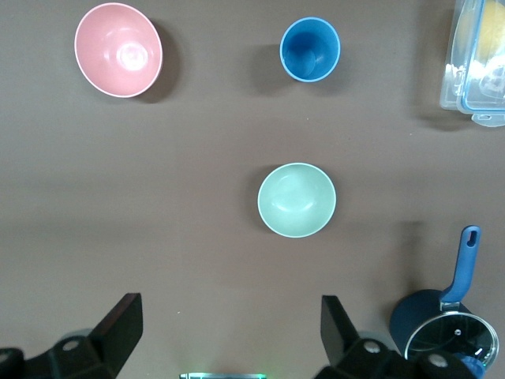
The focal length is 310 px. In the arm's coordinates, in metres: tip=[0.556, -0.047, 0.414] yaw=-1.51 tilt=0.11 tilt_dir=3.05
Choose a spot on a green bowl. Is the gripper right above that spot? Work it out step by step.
Green bowl: pixel (297, 197)
Where the gripper would land: (250, 172)
Offset right in the picture ~ 0.087 m
Offset up in the picture ~ -0.047 m
Picture right, in the arm's axes = (cos(yaw), sin(yaw)) = (cos(-1.51), sin(-1.51)) = (0.061, -0.998)
Picture up, in the arm's axes = (-sin(yaw), cos(yaw)) = (0.998, 0.061)
Move = offset right * picture right + offset up * picture up = 0.087 * (0.061, -0.998) + (-0.047) * (0.998, 0.061) = (-0.042, -0.090) m
New position = tip + move = (0.556, -0.047) + (-0.042, -0.090) = (0.514, -0.137) m
Length of the move = sqrt((-0.042)**2 + (-0.090)**2) = 0.099 m
Lined up (within 0.02 m)? 0.099 >= 0.02, so no
